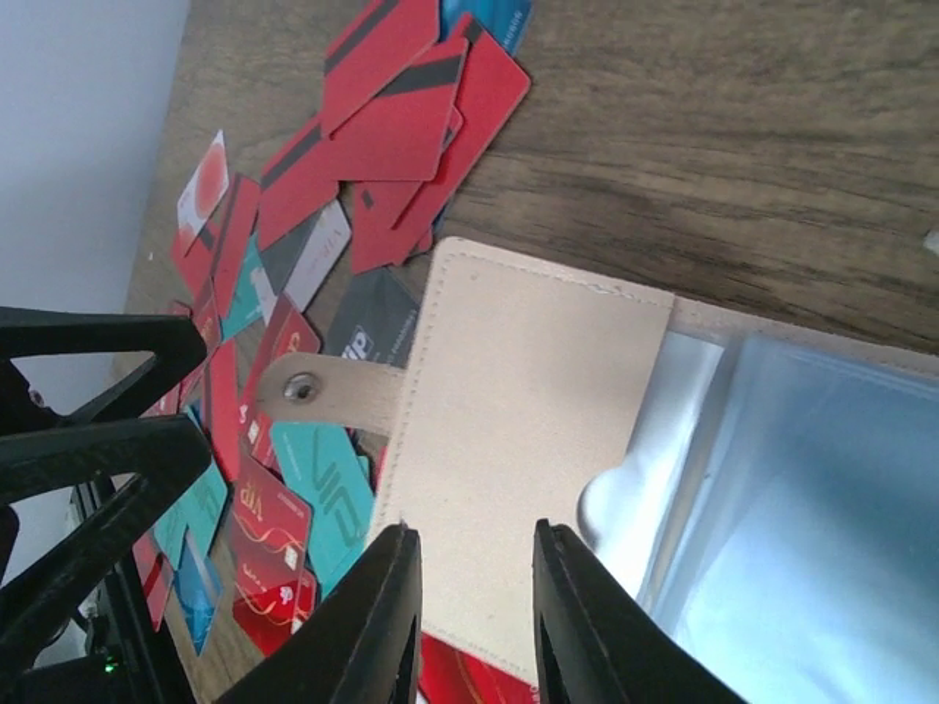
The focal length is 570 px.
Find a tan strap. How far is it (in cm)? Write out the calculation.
Pixel: (304, 387)
Edges: (324, 421), (333, 357)
Size in pixels = √((333 - 324)² + (421 - 357)²) = 65 px
True size ≈ 2.0 cm
Distance from the camera = focal length · true size / size in pixels = 570 · 2.0 / 65 = 17.5 cm
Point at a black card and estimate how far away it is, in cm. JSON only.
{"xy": [373, 326], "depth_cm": 24.0}
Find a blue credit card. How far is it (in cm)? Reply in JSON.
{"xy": [197, 583], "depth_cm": 34.8}
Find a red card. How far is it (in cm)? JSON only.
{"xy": [392, 30], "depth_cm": 25.0}
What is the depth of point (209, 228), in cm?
39.6
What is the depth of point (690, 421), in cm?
12.2
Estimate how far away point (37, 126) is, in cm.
50.5
